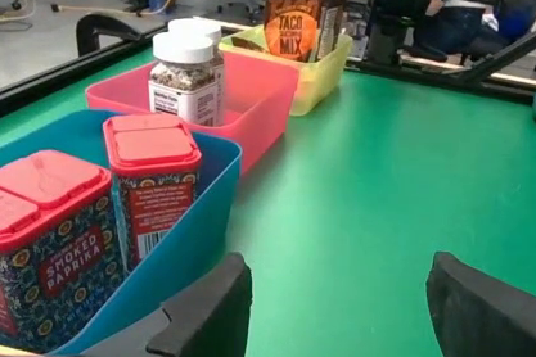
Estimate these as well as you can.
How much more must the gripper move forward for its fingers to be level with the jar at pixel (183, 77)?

The jar at pixel (183, 77): 244 millimeters.

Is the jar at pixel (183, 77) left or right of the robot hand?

Left, as far as I can tell.

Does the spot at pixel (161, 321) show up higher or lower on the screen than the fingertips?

In the picture, the spot at pixel (161, 321) appears lower than the fingertips.

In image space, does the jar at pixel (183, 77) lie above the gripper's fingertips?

Yes.

